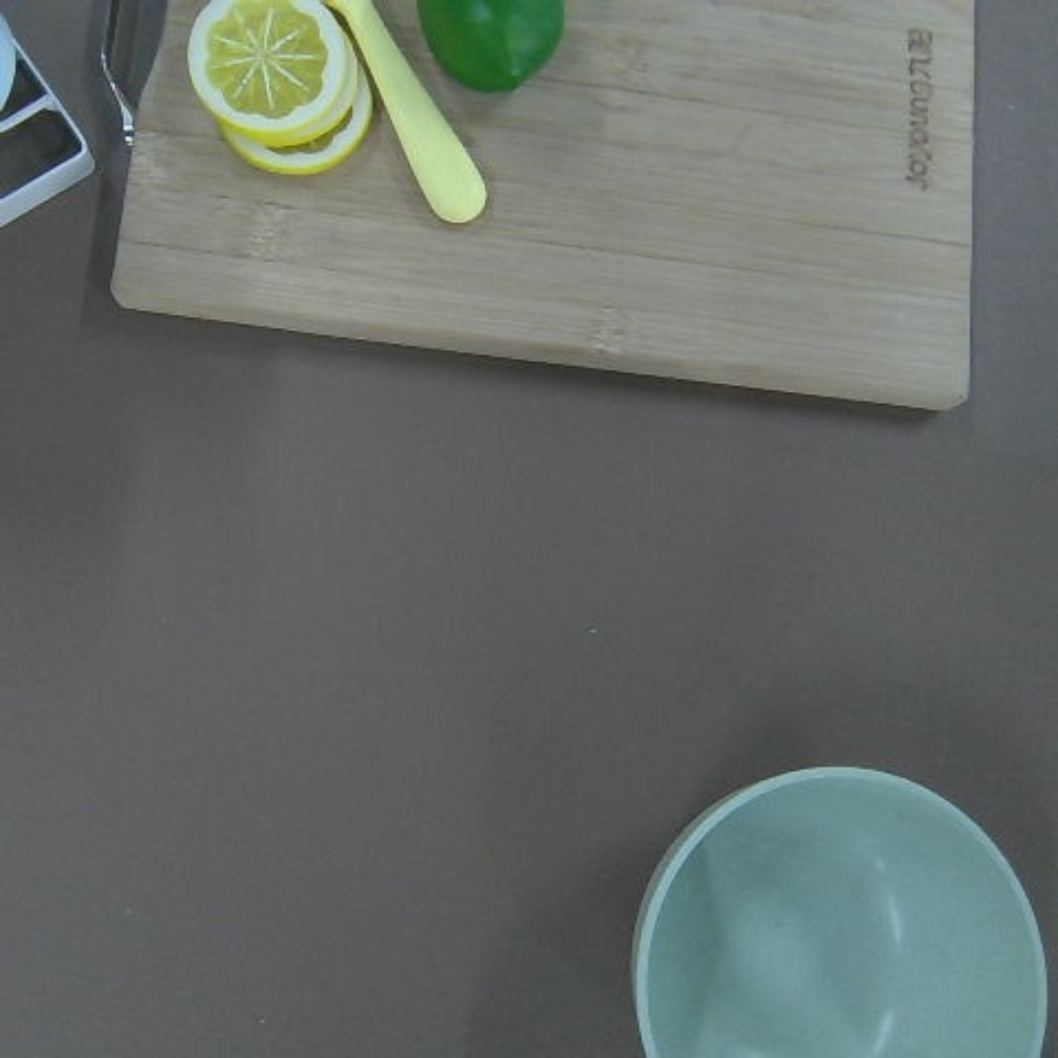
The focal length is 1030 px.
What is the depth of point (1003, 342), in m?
0.420
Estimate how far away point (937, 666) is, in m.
0.398
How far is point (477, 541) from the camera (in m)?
0.388
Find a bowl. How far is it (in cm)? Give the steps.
Location: (832, 915)
Endpoints: (640, 912), (1032, 912)
Span in pixels = 1032 - 640 = 392 px
True span ≈ 12.9 cm
Distance = focal length × true span / span in pixels = 1030 × 12.9 / 392 = 33.9 cm
